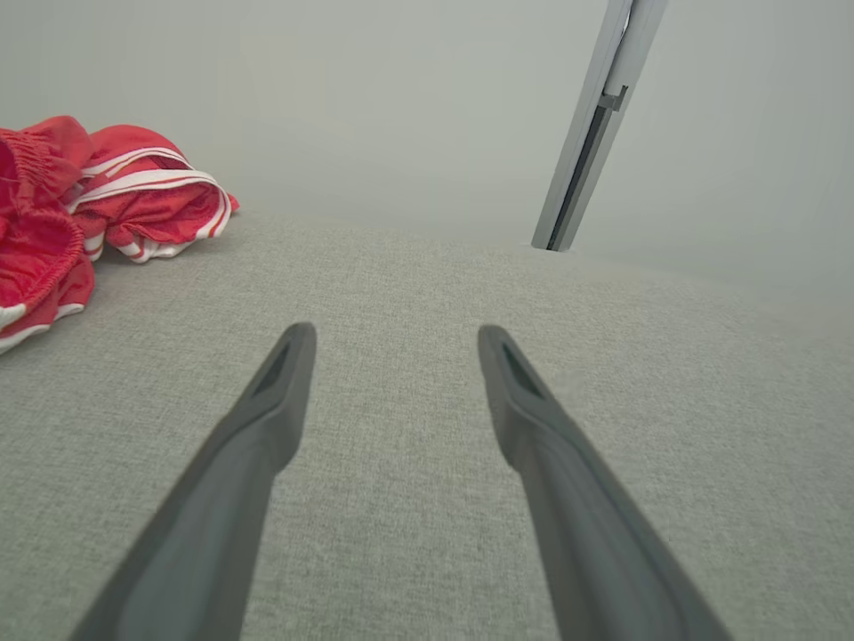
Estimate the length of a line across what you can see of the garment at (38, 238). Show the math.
Physical size ≈ 10.7 cm
Opposite edges: (15, 130), (56, 320)
Size in the image = √((56 − 15)² + (320 − 130)²) = 194 px
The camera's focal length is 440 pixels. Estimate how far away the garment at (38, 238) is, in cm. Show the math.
Depth = focal length × physical size / size in the image = 440 × 10.7 / 194 = 24.3 cm
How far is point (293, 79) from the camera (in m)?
0.630
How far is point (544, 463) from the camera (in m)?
0.069
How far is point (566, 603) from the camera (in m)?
0.059
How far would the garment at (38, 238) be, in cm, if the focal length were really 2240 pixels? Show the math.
Depth = focal length × physical size / size in the image = 2240 × 10.7 / 194 = 123.5 cm
